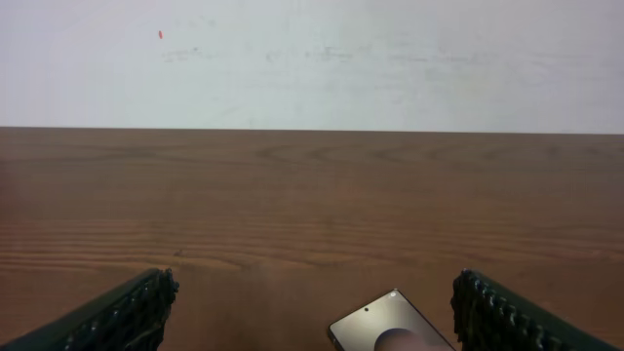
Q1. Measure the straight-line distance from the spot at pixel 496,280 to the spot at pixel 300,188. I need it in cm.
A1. 25.4cm.

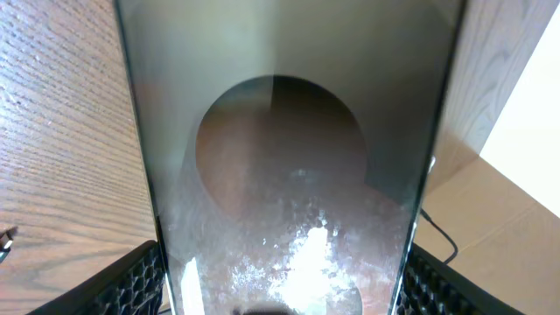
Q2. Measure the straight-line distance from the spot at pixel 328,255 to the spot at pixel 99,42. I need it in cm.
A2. 13.2cm.

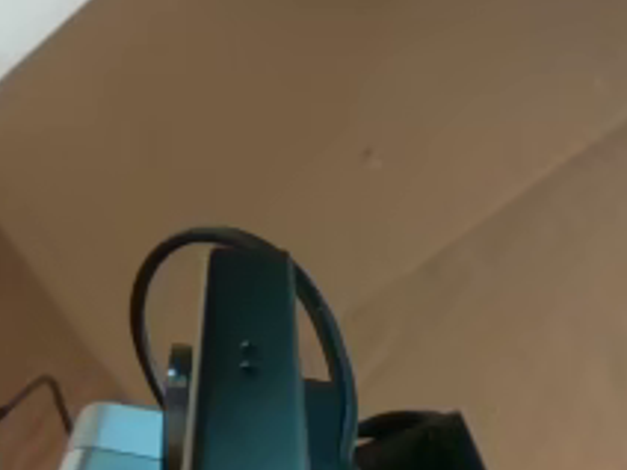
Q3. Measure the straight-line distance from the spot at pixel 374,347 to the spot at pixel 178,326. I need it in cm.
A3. 20.2cm.

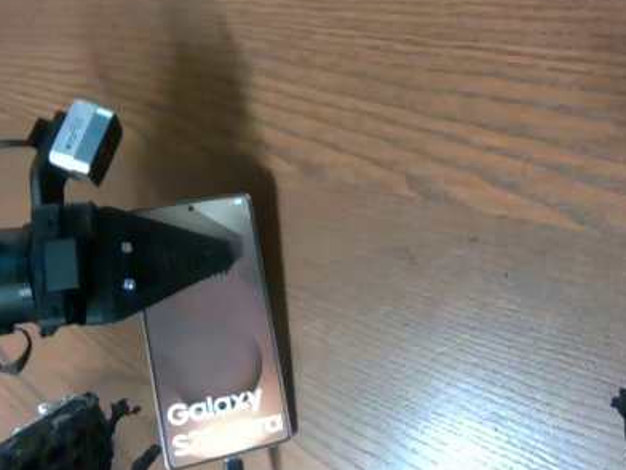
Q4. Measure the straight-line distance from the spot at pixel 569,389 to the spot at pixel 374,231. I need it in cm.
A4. 13.7cm.

